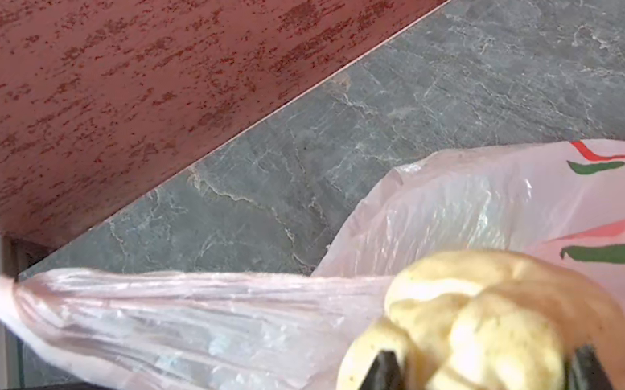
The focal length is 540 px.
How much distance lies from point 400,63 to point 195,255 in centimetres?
22.9

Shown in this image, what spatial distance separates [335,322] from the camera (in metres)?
0.177

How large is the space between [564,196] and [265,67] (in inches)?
14.87

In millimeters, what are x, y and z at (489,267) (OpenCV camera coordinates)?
(33, 13, 102)

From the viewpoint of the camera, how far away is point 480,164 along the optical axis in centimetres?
28.5

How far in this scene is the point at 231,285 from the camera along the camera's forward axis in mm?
177

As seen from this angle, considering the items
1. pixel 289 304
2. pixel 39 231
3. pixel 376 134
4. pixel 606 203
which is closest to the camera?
pixel 289 304

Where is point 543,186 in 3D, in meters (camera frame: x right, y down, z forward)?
(0.119, -0.002, 0.269)

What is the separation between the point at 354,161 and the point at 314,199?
4.3 cm

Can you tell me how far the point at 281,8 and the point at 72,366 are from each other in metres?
0.408

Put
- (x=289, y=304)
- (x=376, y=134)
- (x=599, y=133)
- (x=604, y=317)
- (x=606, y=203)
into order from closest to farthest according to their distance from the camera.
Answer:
(x=604, y=317), (x=289, y=304), (x=606, y=203), (x=599, y=133), (x=376, y=134)

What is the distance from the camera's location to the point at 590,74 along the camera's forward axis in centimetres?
41.8

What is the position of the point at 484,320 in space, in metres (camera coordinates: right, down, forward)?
(0.028, 0.019, 0.088)

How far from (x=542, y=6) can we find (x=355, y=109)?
0.205 m

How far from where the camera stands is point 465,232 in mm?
279

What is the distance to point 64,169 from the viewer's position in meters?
0.571

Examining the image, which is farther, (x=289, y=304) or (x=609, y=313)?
(x=289, y=304)

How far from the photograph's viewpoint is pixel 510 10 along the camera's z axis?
0.493m

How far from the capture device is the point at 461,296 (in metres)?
0.098

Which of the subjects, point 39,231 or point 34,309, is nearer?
point 34,309

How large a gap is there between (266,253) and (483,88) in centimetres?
21.5

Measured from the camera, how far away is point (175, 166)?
2.015 feet

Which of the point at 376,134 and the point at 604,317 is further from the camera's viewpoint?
the point at 376,134
